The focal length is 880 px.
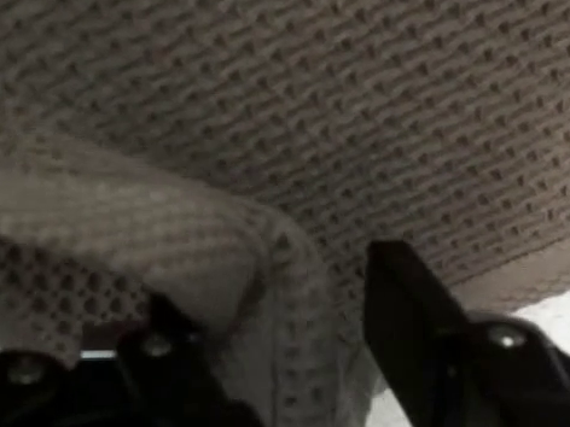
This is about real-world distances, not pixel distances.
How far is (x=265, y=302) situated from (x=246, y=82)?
1.54 inches

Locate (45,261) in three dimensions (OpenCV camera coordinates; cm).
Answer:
(-4.5, 0.9, 16.0)

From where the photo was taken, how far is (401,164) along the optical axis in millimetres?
182

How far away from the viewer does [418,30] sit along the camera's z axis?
16.7cm

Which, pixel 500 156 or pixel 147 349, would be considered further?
pixel 500 156

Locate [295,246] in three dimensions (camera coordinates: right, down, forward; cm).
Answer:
(0.1, 0.6, 15.6)

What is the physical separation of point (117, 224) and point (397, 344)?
0.051m

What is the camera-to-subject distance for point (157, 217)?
0.142 metres

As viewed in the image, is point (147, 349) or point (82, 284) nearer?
point (147, 349)

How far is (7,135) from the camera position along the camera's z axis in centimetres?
14.4

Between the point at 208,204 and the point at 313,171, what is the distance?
33 mm

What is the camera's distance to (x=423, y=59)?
0.171 meters

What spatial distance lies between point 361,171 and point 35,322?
0.231 ft

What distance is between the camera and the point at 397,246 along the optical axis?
166 mm

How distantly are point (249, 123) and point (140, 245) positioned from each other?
3.5cm

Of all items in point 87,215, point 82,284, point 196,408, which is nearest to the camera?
point 196,408

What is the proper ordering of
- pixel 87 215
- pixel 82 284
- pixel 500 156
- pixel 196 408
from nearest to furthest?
1. pixel 196 408
2. pixel 87 215
3. pixel 82 284
4. pixel 500 156

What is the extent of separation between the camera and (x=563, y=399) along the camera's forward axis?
110 mm

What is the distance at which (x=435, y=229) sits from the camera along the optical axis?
7.68 inches

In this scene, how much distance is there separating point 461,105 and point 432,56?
0.014m

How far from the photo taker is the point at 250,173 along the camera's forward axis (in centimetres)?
16.9

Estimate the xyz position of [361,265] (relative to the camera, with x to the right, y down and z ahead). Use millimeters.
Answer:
(15, 11, 192)
